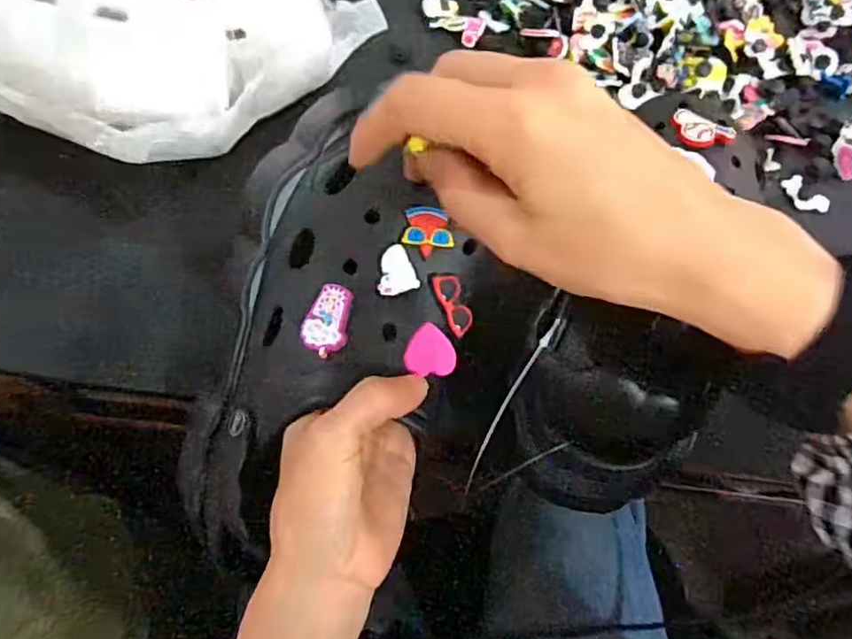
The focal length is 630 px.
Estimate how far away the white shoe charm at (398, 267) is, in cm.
30.3
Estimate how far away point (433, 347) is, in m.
0.30
